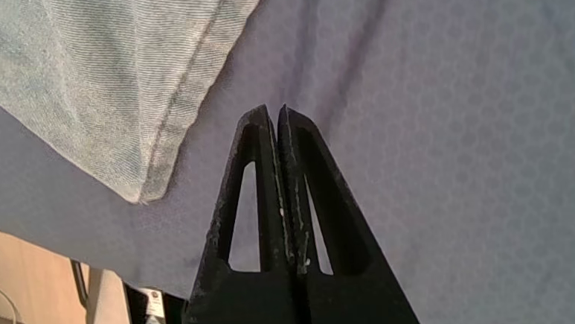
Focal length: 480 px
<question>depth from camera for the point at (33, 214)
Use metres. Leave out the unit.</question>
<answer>0.343</answer>
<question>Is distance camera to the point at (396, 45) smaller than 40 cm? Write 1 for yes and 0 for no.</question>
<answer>1</answer>
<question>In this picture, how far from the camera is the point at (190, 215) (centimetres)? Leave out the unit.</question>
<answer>29.1</answer>
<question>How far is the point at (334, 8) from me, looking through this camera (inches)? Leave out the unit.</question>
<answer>8.3</answer>
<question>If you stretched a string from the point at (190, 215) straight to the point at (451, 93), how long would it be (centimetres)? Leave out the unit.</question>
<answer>16.3</answer>
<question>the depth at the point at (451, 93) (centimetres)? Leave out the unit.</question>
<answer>21.6</answer>
